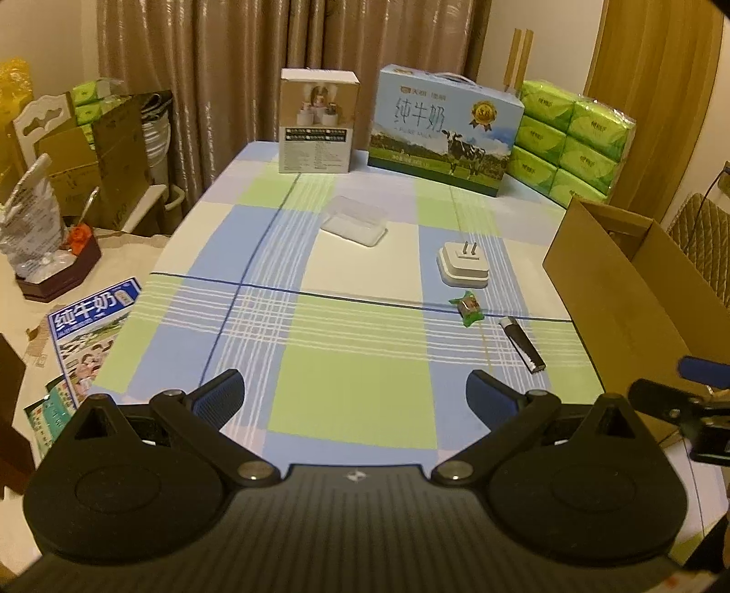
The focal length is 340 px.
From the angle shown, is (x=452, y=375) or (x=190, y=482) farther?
(x=452, y=375)

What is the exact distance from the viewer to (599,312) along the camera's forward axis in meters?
0.34

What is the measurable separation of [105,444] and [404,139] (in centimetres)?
63.4

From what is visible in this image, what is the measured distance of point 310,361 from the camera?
318 mm

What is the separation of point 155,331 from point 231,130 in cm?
136.9

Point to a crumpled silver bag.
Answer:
(29,219)

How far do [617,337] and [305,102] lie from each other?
55.9 centimetres

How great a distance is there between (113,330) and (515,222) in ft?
2.42

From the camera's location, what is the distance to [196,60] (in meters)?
1.10

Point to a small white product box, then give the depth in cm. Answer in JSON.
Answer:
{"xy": [318, 121], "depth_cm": 52.4}

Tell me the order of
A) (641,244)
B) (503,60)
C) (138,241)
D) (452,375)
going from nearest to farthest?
(452,375)
(641,244)
(138,241)
(503,60)

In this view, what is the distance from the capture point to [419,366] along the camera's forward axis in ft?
1.07

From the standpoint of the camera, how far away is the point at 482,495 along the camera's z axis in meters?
0.05

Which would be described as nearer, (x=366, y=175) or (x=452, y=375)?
(x=452, y=375)

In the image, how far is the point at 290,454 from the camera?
0.25 meters

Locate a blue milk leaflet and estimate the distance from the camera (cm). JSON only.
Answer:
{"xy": [91, 328], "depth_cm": 47.1}

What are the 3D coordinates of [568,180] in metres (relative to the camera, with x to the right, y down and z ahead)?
(0.452, -0.234, 0.600)

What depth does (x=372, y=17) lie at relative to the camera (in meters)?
1.03

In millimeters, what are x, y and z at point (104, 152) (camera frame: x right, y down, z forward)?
(-761, -417, 760)

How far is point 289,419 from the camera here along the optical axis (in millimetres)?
271
